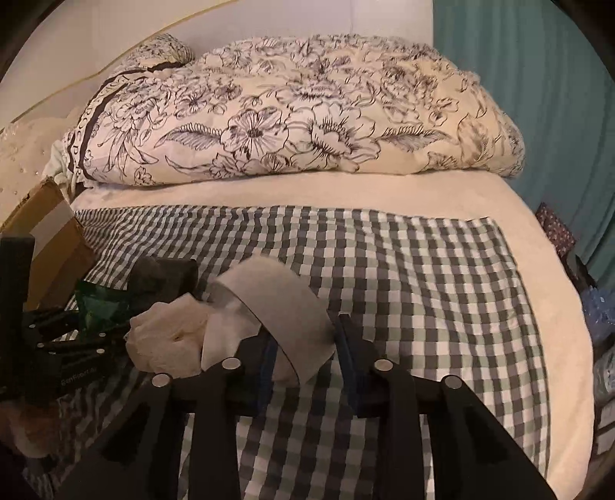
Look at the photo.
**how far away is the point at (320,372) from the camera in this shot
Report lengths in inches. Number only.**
6

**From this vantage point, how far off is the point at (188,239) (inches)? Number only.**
10

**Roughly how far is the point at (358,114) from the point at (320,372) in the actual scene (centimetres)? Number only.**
32

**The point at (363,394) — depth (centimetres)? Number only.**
6

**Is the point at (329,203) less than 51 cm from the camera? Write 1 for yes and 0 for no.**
1

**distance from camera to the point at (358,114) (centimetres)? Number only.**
29

